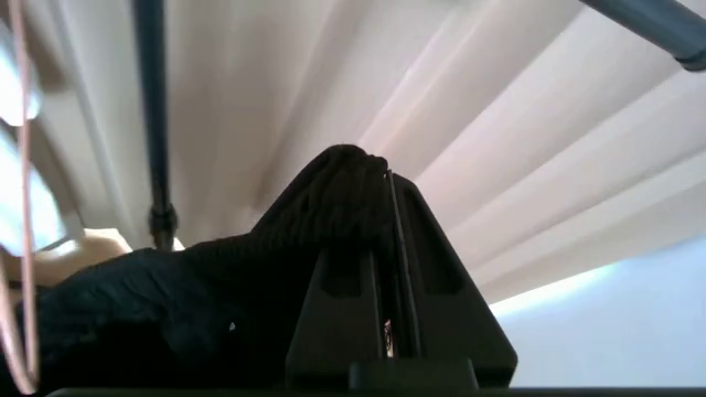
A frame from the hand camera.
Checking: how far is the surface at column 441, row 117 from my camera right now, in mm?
612 mm

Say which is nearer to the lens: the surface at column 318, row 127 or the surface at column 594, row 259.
the surface at column 318, row 127

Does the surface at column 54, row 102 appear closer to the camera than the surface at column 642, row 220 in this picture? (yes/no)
yes

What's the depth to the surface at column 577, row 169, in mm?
688 mm

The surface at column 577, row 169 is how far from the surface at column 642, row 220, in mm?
287 mm

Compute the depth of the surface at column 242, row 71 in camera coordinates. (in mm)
547 mm

